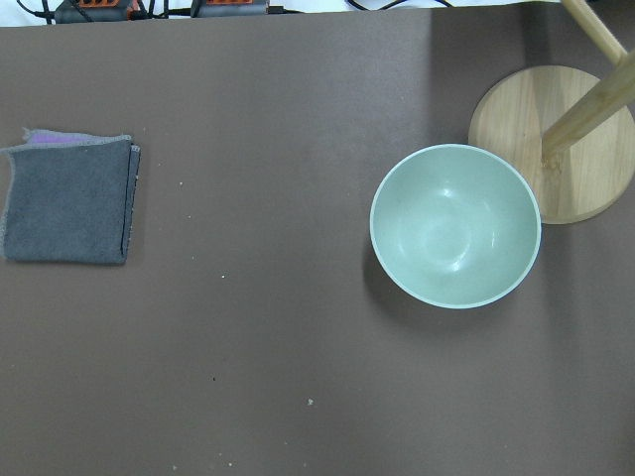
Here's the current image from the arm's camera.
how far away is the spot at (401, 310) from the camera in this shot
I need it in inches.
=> roughly 16.3 in
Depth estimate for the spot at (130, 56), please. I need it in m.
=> roughly 0.477 m
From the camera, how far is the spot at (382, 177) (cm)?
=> roughly 43.6 cm
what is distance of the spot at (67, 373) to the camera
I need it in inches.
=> roughly 16.7 in
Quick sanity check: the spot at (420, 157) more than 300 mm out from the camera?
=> yes
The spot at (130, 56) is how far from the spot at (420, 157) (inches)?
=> roughly 12.6 in
